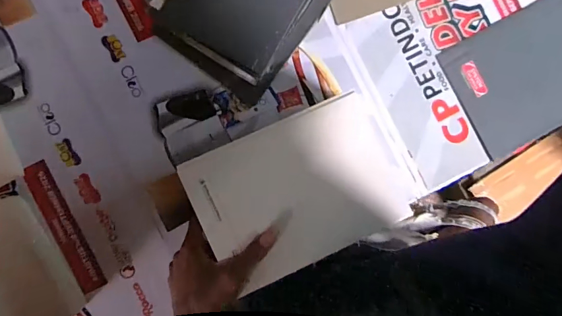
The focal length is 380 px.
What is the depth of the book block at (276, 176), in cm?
42.1
